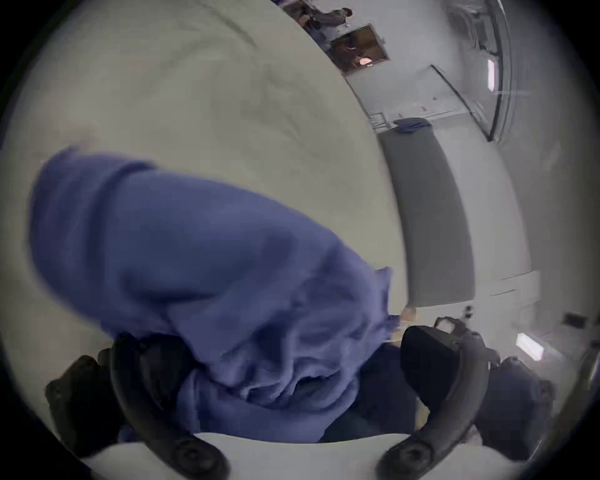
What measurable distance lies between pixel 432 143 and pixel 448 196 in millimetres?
477

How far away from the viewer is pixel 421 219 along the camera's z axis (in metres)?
1.04

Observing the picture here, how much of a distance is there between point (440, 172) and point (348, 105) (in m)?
0.87

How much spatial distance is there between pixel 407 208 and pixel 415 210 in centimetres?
5.9

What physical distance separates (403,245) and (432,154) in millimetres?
772

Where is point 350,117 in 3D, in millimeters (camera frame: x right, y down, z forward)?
(197, -482, 572)

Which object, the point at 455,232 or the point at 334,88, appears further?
the point at 455,232

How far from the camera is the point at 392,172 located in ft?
4.01

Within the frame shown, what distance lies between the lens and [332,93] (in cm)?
45.3

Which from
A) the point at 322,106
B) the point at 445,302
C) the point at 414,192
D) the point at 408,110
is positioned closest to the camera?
the point at 322,106

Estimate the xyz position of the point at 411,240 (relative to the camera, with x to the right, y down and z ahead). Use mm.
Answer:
(761, 0, 1071)

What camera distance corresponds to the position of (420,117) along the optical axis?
1073mm

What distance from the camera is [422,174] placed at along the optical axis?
3.497 feet

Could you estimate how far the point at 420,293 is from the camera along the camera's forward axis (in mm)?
968

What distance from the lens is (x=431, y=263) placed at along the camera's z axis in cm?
96.1

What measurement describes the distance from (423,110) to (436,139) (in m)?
7.46

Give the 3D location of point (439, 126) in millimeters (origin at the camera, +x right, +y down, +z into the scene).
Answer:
(5947, -4871, 5008)

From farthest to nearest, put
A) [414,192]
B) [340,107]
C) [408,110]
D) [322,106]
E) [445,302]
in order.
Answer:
[408,110]
[414,192]
[445,302]
[340,107]
[322,106]

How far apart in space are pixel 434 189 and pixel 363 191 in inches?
39.16

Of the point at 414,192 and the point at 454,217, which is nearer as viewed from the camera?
the point at 454,217

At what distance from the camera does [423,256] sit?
1002mm

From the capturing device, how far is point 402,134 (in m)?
1.19

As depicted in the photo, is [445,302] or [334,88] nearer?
[334,88]
